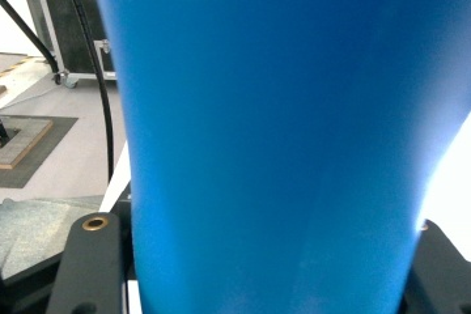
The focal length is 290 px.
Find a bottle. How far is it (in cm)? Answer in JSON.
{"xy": [279, 151], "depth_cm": 4.6}
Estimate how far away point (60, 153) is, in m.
1.393
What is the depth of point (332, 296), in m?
0.061
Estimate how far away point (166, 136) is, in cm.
5.1
